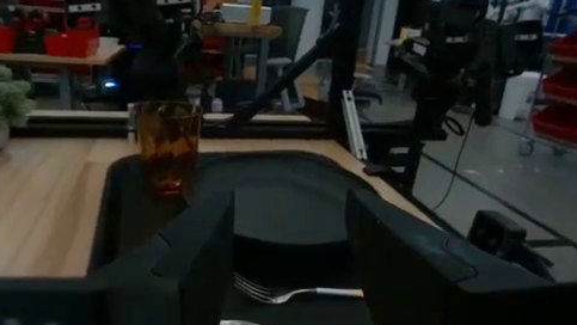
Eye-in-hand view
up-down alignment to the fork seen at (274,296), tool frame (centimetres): down 19.8
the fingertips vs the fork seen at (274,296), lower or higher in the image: higher
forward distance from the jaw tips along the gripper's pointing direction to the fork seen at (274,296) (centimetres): 18.6
